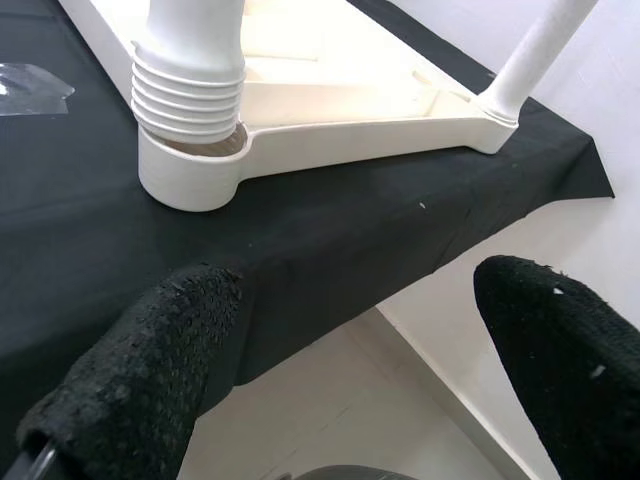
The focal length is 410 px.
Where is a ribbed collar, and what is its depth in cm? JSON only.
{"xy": [189, 85], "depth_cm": 17.6}
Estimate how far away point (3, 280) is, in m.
0.160
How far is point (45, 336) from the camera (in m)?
0.153
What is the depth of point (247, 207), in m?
0.239
